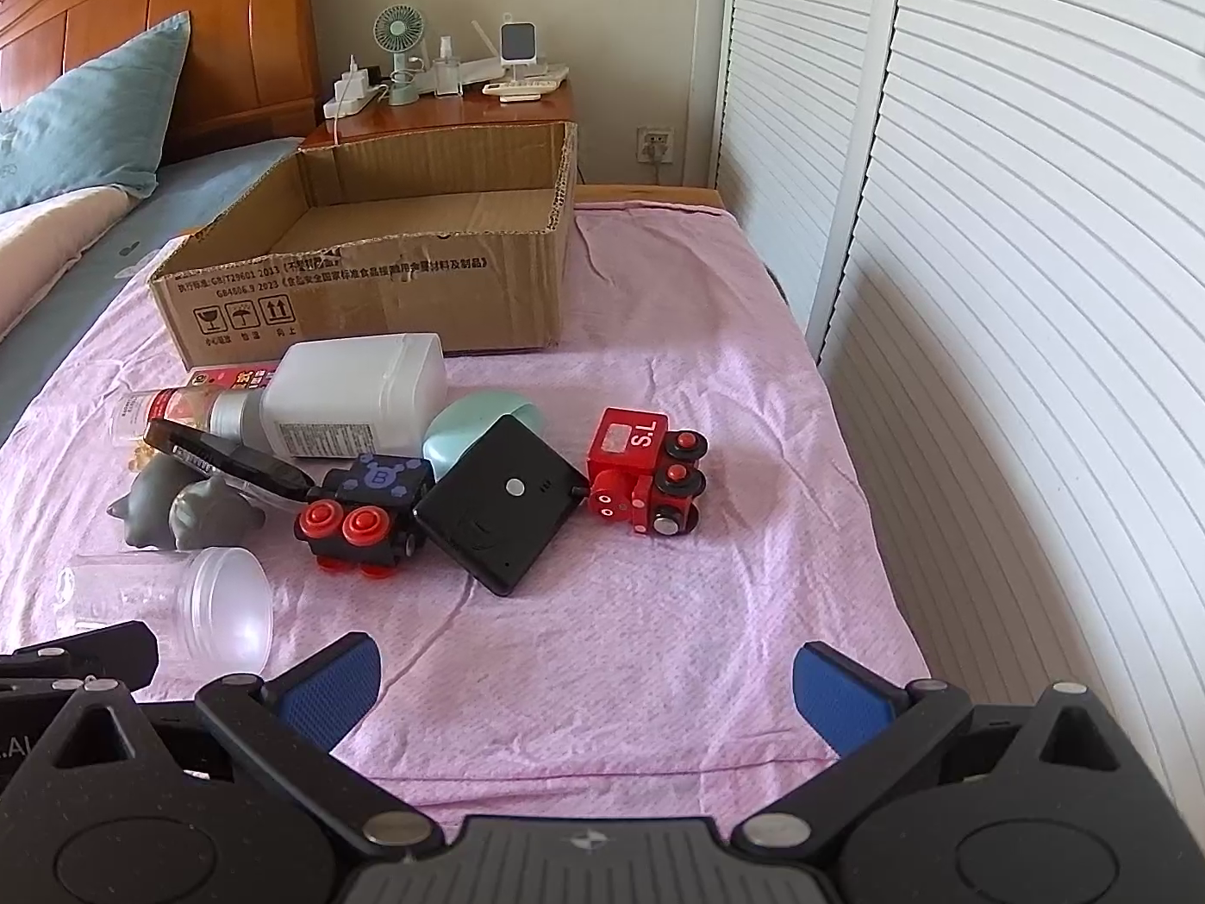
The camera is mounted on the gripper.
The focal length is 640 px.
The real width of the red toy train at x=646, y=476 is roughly 5.0 centimeters.
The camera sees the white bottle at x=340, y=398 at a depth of 28.1 centimeters.
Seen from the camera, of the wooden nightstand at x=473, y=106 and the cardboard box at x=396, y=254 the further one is the wooden nightstand.
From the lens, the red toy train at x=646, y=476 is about 26.5 centimeters away.
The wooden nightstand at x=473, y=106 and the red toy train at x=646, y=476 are 101.6 centimeters apart.
